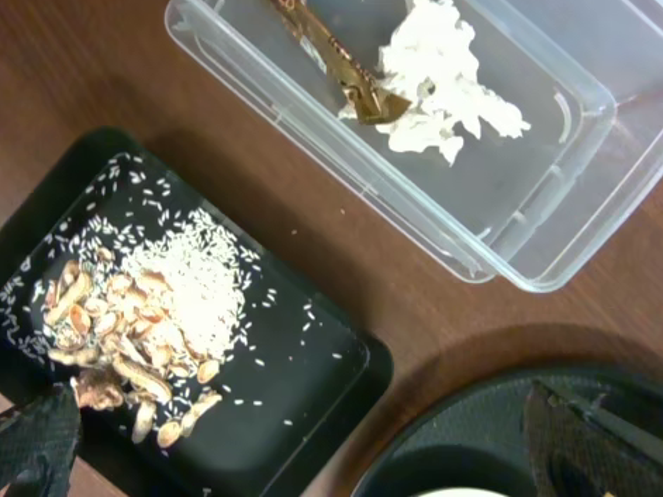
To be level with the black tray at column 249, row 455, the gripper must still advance 16.9cm.
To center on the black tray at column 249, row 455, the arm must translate left.
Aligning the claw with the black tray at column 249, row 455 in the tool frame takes 4.2cm left and 22.3cm down.
